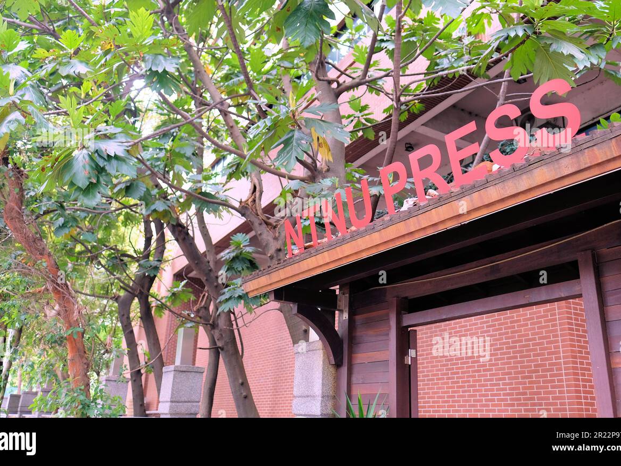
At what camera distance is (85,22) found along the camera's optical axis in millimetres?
7863

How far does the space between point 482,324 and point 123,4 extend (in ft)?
25.3

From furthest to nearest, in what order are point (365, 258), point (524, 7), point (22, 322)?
1. point (22, 322)
2. point (365, 258)
3. point (524, 7)

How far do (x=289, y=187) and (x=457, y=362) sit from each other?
513 cm

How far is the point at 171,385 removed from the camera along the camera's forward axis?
31.2 feet

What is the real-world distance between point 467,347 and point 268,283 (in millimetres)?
5570

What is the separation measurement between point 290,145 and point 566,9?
240cm

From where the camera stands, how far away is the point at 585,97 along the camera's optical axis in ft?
27.4

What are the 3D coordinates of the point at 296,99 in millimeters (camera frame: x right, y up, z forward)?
(-137, 1337, 5549)

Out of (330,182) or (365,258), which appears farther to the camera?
(330,182)

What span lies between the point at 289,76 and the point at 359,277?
12.3 ft

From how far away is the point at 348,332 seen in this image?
20.7 ft

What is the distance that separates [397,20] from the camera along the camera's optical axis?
203 inches

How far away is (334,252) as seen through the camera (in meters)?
4.88

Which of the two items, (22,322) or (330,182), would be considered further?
(22,322)

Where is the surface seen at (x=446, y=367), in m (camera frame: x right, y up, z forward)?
(2.52, -2.49, 10.31)

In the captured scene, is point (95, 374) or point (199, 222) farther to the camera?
point (95, 374)

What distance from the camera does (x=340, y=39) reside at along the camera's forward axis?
34.2ft

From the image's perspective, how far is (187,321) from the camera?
38.0 ft

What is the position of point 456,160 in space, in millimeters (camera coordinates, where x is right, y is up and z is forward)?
(1101, 546, 4187)

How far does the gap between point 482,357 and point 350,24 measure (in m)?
6.38

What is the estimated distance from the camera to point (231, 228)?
48.1 ft

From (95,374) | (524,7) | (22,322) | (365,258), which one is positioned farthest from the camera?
(95,374)
